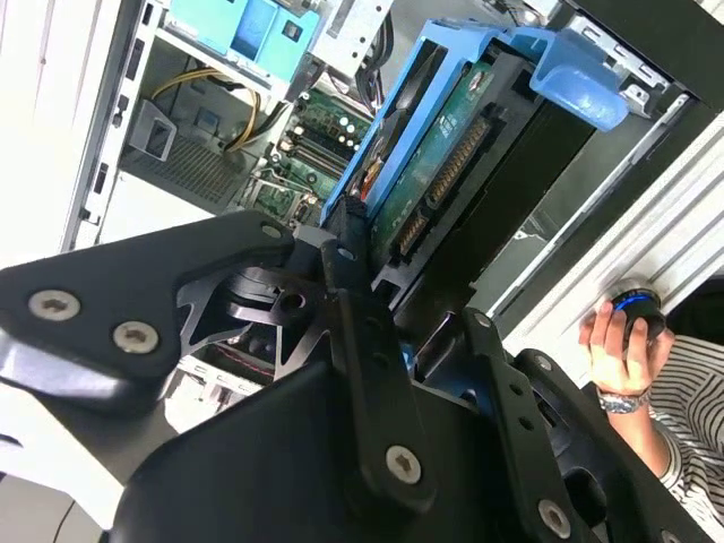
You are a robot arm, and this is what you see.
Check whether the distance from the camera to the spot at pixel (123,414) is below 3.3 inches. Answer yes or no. Yes.
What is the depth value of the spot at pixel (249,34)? Approximately 10.9 inches.
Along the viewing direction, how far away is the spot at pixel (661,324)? Approximately 20.7 inches.
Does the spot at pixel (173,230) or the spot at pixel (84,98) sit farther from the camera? The spot at pixel (84,98).
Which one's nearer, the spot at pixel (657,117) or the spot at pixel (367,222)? The spot at pixel (367,222).
